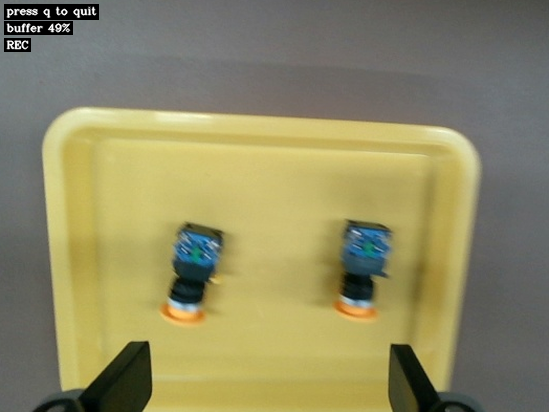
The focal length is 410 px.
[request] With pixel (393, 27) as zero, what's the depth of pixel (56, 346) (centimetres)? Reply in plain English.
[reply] It's 5.7 centimetres deeper.
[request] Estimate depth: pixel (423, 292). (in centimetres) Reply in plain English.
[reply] That's 36.2 centimetres.
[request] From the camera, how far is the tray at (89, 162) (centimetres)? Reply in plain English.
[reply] 33.5 centimetres.
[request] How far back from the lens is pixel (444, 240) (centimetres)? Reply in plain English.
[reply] It's about 33.8 centimetres away.
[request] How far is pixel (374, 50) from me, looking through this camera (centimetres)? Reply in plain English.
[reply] I'd say 32.1 centimetres.
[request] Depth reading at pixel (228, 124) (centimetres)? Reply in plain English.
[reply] 30.8 centimetres or so.
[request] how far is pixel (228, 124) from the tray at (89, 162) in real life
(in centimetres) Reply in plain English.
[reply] Estimated: 12.0 centimetres.
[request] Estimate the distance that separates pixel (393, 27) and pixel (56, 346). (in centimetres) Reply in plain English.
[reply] About 40.0 centimetres apart.
